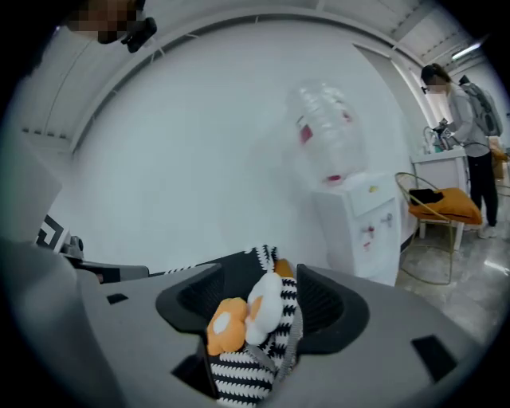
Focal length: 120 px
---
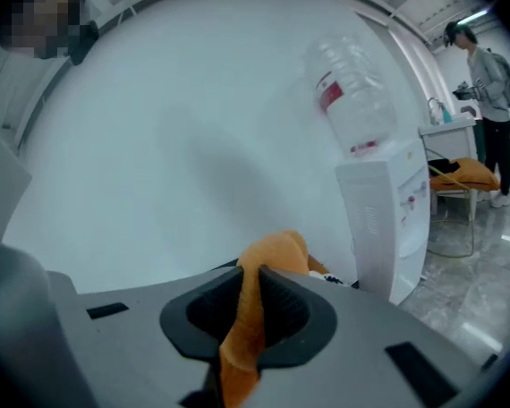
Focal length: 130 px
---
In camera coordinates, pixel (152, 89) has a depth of 43 cm.
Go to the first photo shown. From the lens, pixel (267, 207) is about 67 cm away.
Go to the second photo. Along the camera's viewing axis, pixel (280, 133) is 53 cm out.
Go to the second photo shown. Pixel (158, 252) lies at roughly 54 cm from the camera.
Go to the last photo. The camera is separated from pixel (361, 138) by 40 cm.
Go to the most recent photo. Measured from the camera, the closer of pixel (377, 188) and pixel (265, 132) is pixel (377, 188).
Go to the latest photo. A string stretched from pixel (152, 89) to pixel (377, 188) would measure 105 cm.
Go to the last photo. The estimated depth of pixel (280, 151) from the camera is 54 cm.
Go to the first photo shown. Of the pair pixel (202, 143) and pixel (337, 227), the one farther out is pixel (202, 143).
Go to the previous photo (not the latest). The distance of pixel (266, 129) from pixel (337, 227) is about 63 cm.
